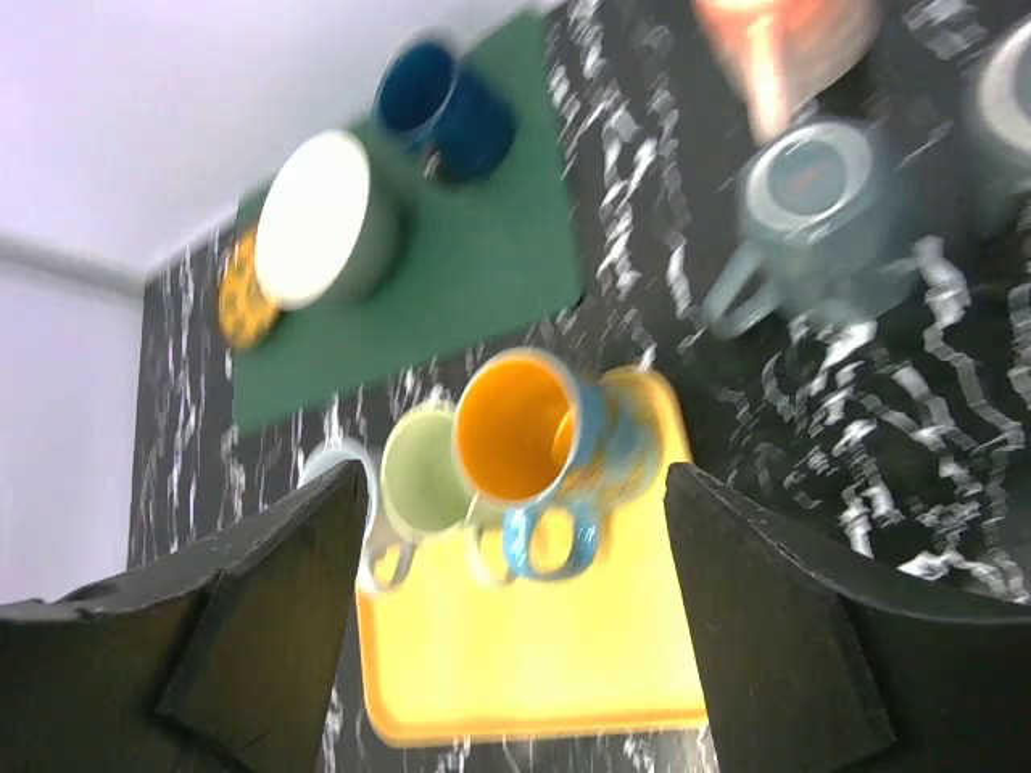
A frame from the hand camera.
1. Which side of the image centre is crowded by the handle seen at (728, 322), right or left?
Right.
2. If the robot must leave behind whichever item appears nearer the top of the photo, which of the handle or the mug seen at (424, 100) does it take?
The handle.
3. Explaining to a person looking back at the camera: is the mug on their left or right relative to the handle?
Right.
4. Suppose the picture is drawn on a screen starting at its top row. Which shows up first, the mug or the handle?
The mug.
